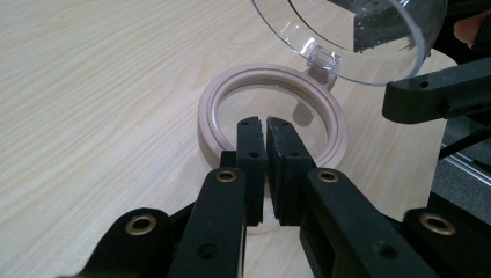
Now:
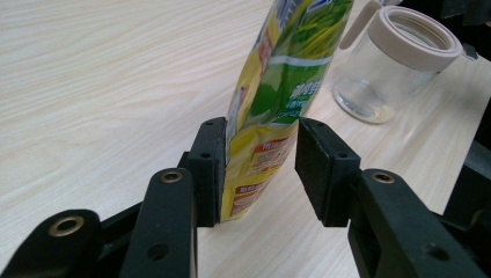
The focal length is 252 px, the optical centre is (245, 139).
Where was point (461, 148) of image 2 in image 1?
hidden
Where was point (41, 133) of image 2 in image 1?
out of view
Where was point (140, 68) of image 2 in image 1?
out of view
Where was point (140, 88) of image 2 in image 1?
out of view
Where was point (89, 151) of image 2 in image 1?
out of view
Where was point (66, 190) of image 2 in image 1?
out of view
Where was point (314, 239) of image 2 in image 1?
out of view
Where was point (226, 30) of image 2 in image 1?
[67, 108]
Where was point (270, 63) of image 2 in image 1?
out of view
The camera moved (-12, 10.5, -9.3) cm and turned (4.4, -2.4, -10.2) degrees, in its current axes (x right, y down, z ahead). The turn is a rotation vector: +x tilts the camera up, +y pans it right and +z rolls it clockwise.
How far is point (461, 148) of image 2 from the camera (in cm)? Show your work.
In image 1: hidden, so can't triangulate
Depth by eye: about 29.1 cm
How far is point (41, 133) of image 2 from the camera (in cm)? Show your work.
In image 1: out of view, so can't triangulate
Depth by eye: about 18.9 cm
